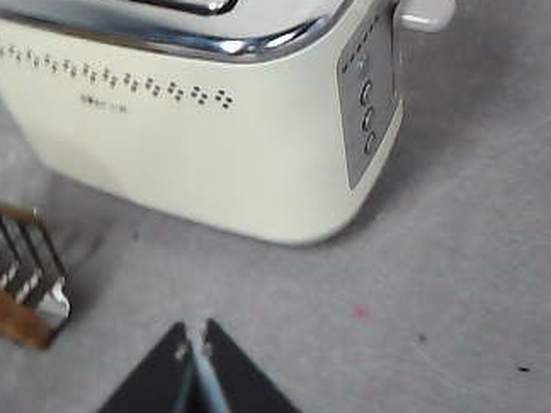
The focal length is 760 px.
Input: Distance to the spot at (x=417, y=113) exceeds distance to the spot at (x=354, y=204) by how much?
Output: 7.5 cm
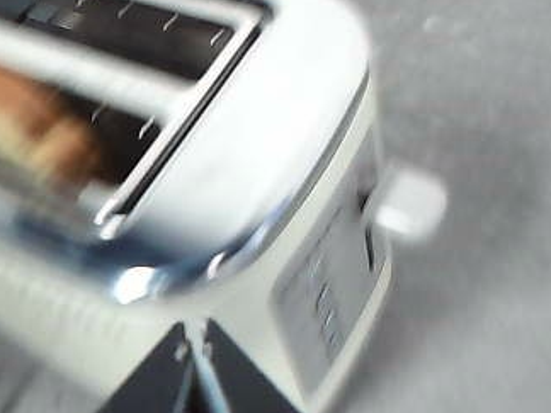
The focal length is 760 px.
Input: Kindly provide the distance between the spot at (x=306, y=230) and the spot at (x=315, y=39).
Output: 7.2 cm
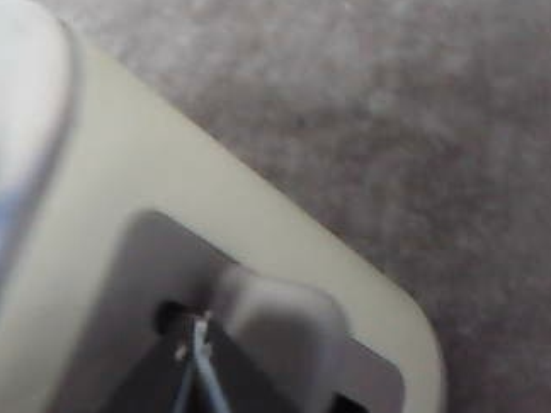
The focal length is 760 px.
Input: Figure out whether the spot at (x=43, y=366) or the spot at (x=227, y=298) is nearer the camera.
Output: the spot at (x=43, y=366)
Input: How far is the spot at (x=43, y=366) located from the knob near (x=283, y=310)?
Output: 4.4 cm
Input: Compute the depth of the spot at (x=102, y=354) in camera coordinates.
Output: 13.6 cm
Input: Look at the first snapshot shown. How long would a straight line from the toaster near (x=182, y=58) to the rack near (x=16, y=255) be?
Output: 22.2 cm
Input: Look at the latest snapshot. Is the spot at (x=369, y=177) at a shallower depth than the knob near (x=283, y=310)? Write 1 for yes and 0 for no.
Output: 0
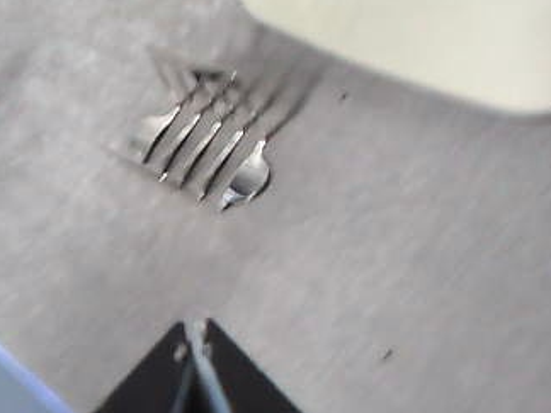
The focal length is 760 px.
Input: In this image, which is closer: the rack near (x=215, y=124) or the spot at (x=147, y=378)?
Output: the spot at (x=147, y=378)
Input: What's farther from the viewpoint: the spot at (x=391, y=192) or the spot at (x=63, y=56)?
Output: the spot at (x=63, y=56)
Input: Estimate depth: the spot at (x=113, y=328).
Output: 47.2 cm
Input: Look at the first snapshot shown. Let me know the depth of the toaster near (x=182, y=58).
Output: 35.4 cm
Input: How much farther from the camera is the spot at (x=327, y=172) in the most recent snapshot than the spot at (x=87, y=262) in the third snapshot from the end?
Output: 22.2 cm
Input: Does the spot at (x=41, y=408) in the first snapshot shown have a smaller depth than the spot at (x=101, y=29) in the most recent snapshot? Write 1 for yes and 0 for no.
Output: 1
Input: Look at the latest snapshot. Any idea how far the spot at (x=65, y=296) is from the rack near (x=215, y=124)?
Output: 15.1 cm
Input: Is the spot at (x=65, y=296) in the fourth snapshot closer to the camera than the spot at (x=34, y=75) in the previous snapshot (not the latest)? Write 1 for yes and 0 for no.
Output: 0
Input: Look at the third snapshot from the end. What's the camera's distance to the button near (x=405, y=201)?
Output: 29.6 cm
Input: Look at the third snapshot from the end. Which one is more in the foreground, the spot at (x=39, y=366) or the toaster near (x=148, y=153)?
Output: the toaster near (x=148, y=153)
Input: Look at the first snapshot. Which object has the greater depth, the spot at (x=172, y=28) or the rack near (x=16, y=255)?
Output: the rack near (x=16, y=255)
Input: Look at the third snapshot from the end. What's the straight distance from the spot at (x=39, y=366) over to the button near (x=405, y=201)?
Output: 24.5 cm
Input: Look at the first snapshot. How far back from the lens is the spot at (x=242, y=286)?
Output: 47.5 cm
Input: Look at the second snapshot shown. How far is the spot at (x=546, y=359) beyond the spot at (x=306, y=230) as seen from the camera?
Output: 12.3 cm
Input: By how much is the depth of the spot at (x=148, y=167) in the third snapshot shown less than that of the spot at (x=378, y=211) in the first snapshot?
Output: 34.7 cm
